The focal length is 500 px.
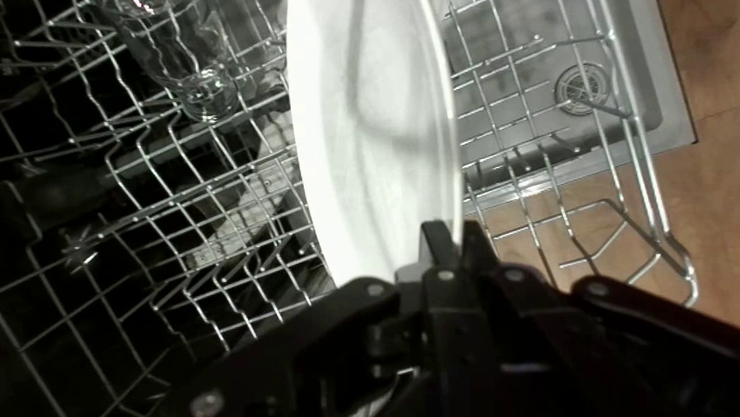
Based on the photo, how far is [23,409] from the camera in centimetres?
43.5

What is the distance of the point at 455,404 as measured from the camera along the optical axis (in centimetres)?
7.6

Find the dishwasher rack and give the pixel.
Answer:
[648, 175]

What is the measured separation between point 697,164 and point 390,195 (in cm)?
100.5

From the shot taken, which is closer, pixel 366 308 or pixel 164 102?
pixel 366 308

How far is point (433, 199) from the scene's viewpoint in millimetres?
185

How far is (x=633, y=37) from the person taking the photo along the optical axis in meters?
0.743

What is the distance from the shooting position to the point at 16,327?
1.494 ft

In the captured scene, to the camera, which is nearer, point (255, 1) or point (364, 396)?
point (364, 396)

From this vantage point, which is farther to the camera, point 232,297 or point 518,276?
point 232,297

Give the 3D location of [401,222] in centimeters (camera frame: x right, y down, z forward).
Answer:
(1.3, 0.6, 21.1)

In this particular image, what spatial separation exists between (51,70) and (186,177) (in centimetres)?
18.5

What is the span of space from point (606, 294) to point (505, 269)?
0.024 meters

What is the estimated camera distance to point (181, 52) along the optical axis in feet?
1.326

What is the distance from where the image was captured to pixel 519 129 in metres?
0.849

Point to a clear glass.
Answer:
(155,31)

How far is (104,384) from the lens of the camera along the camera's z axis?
521 mm

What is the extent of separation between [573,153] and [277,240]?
1.762 ft

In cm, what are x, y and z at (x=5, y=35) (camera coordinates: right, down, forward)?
(-37.9, -18.0, 52.1)
